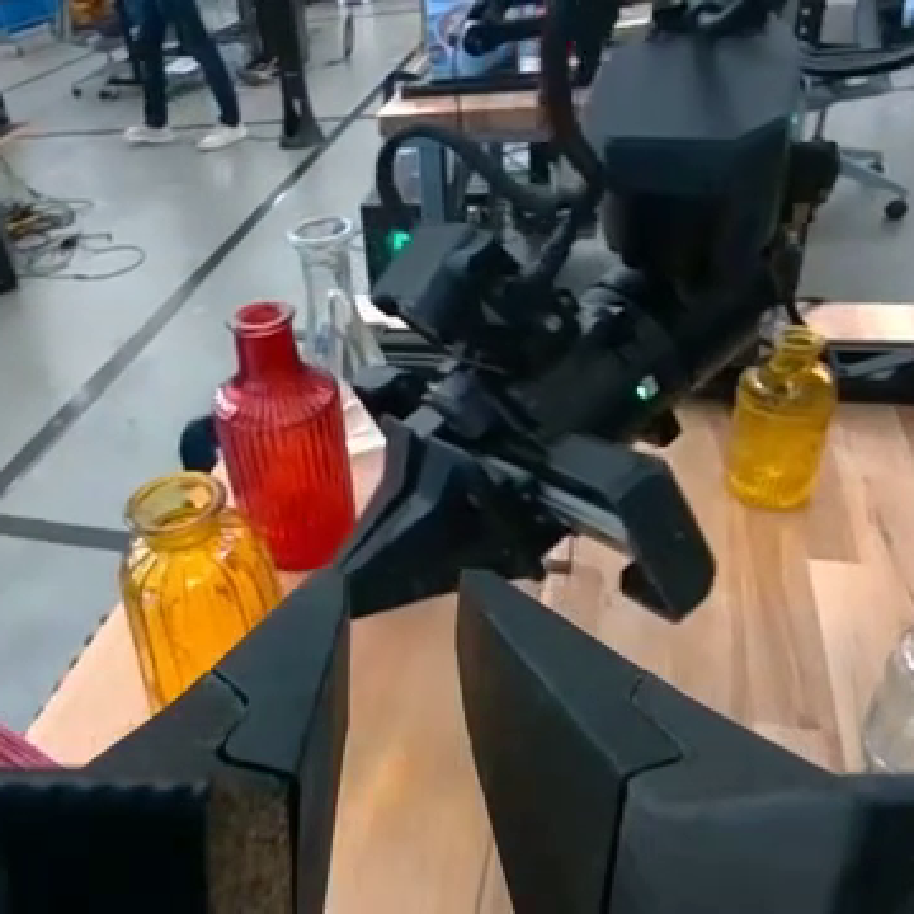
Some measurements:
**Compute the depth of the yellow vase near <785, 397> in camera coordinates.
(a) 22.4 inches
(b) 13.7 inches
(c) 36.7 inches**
a

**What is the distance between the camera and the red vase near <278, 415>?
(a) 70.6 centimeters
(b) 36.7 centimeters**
b

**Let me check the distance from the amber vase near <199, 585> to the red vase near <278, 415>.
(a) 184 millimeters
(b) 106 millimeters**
b

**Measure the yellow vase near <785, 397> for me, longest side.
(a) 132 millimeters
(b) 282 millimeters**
a

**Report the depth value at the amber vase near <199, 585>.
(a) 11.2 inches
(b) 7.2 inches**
a

